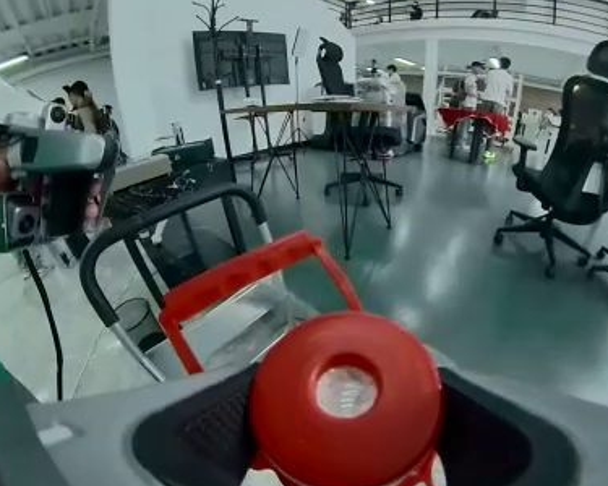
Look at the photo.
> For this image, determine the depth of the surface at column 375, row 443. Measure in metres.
roughly 0.058 m
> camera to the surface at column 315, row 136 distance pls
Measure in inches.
roughly 146.3 in
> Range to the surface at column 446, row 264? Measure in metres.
roughly 1.128 m
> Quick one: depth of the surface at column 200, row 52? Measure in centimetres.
roughly 234.2 cm
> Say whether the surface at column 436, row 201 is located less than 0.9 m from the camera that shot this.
no
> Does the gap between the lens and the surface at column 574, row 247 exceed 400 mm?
yes
